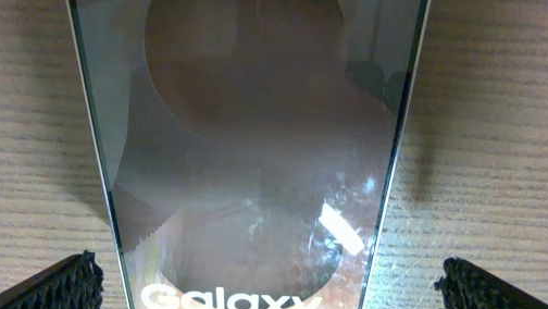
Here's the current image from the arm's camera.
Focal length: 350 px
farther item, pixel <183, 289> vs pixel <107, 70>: Pixel <183, 289>.
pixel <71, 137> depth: 9.8 centimetres.
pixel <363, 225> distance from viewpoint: 10.4 centimetres.
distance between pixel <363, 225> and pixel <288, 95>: 4.5 centimetres.
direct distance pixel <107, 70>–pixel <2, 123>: 3.7 centimetres.
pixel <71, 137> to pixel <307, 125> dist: 6.5 centimetres.
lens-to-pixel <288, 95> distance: 8.8 centimetres.
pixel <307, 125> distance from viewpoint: 9.1 centimetres.
